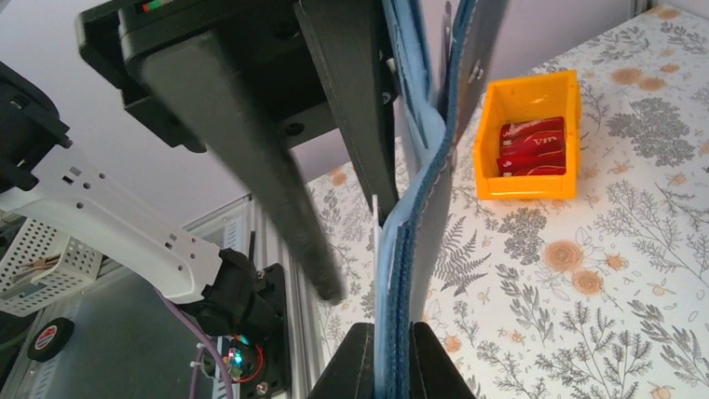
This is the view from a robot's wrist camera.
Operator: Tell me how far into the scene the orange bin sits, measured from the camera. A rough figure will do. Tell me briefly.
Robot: It's roughly 49 cm from the lens.
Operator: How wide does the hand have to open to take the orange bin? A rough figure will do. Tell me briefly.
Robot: I'd estimate 12 cm.
